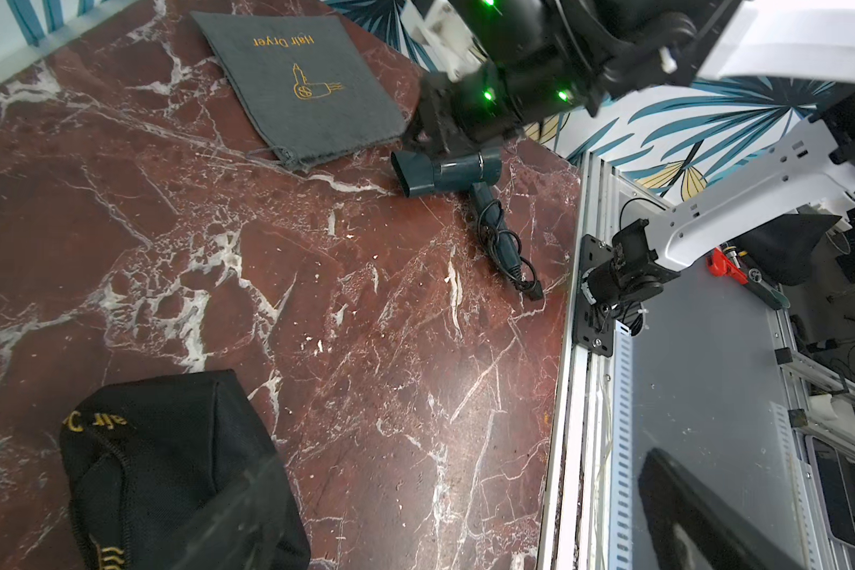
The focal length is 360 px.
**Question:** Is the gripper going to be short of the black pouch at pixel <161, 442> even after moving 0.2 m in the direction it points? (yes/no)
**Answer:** no

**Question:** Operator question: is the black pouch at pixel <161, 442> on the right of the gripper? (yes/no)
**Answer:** no

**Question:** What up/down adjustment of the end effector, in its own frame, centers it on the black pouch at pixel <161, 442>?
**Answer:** 0.121 m down

